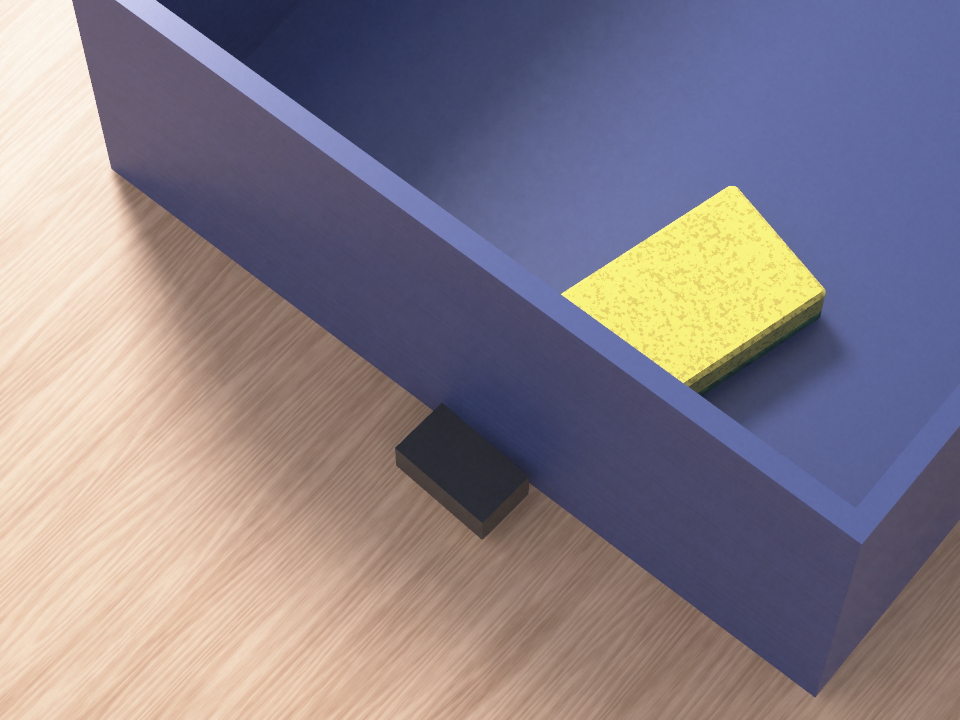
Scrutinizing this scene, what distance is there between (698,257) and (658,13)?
14.4 centimetres

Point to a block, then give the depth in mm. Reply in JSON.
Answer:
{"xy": [462, 471], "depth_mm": 1255}

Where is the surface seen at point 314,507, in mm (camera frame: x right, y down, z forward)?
(-71, 64, 1269)

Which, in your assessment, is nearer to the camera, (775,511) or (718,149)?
(775,511)

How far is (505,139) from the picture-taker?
4.411 ft

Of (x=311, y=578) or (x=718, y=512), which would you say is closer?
(x=718, y=512)

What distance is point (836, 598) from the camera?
113.3cm

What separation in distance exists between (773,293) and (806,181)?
7.6 cm

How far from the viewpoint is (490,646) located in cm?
124.1

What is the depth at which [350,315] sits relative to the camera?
1.27 m

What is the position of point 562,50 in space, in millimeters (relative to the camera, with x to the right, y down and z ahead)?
(38, -144, 1365)

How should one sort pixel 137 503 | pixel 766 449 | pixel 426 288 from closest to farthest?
pixel 766 449, pixel 426 288, pixel 137 503

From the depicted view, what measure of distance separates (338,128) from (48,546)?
0.24 meters

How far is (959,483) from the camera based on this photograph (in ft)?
3.92

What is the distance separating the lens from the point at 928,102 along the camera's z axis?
1.35 metres

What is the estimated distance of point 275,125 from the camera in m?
1.16

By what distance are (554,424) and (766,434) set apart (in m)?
0.12

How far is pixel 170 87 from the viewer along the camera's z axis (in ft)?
3.98
